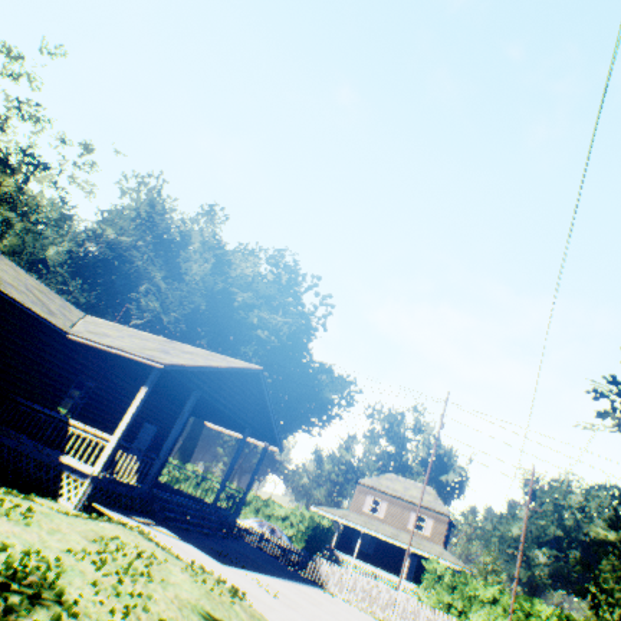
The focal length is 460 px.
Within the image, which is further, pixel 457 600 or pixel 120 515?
pixel 457 600

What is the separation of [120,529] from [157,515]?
4.91m

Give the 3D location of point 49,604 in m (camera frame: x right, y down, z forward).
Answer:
(-3.17, 3.59, 6.33)

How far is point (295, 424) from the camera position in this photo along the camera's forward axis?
7497 cm

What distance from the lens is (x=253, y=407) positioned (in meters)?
21.8

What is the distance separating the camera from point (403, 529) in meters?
48.9

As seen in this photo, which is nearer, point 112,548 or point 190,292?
point 112,548

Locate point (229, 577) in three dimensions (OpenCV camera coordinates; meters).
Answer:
(-2.19, 7.41, 13.82)

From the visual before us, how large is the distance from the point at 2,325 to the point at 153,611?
12.1 meters

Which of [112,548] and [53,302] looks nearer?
[112,548]

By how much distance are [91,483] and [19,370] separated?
5360 millimetres

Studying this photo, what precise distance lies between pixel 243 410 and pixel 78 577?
13.6 m

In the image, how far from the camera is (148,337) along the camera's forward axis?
21.8 m

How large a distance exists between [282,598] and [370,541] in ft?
127

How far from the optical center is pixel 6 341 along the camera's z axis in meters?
16.4

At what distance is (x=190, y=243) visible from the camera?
71087 mm

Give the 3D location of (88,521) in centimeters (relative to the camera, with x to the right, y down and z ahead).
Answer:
(-496, 471, 1139)

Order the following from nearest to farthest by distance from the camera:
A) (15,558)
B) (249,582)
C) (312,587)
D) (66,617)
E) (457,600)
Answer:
(66,617) → (15,558) → (249,582) → (312,587) → (457,600)

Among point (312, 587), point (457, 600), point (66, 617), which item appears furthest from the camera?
point (457, 600)

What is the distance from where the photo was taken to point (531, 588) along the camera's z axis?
77295 millimetres

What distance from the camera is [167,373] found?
652 inches

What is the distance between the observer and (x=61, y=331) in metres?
16.7

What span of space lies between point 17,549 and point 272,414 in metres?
15.2
